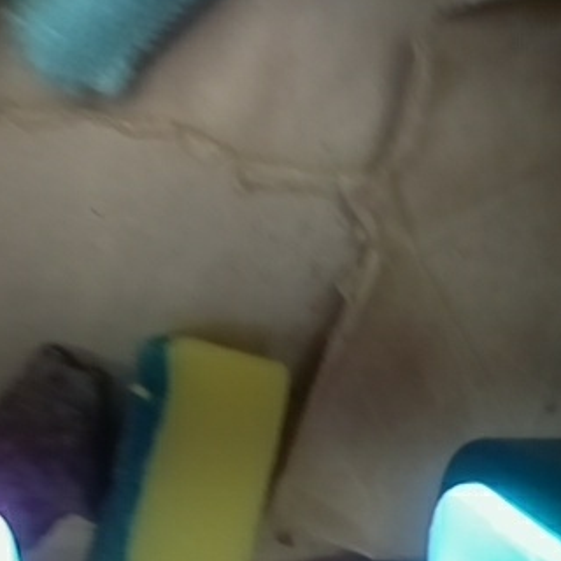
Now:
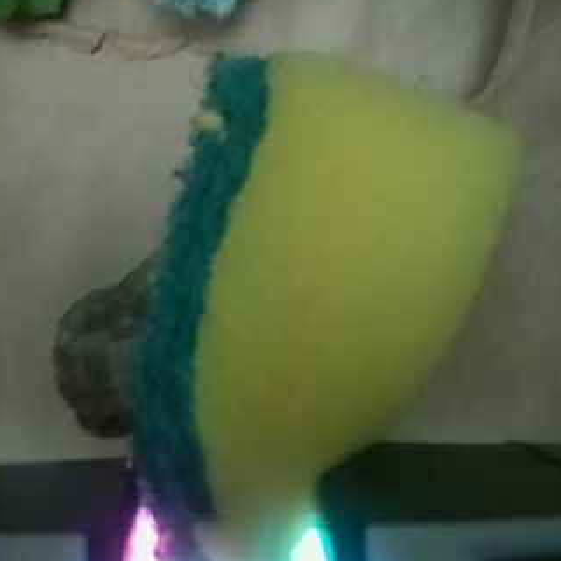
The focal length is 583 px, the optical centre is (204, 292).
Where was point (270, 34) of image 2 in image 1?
[170, 104]
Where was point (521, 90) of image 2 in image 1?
[423, 163]
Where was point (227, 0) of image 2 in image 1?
[113, 80]
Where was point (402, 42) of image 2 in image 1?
[303, 113]
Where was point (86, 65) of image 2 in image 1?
out of view
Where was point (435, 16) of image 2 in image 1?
[337, 87]
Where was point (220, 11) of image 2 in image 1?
[106, 90]
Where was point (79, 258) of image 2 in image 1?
out of view
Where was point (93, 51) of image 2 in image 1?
out of view
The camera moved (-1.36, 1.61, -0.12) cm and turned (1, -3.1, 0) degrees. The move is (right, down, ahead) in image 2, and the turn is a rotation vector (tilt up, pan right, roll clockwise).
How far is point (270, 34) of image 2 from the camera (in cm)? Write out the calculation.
Match in image 1: (170, 104)
Lens distortion: small
Corrected for the turn = (170, 104) rotated by (-1, 3.1, 0) degrees = (202, 115)
Parallax in y = 115 - 34 = 81 px
Pixels from centre = 115 - 292 = -177 px
Depth = (focal length · move down - pixels from centre · move ahead) / parallax = (583 · 1.61 - (-177) · (-0.12)) / 81 = (938.63 - 21.24) / 81 = 917.39 / 81 = 11.3 cm
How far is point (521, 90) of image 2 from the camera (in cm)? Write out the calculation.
Match in image 1: (423, 163)
Lens distortion: too large to triangulate
Depth by eye ≈ 10.7 cm
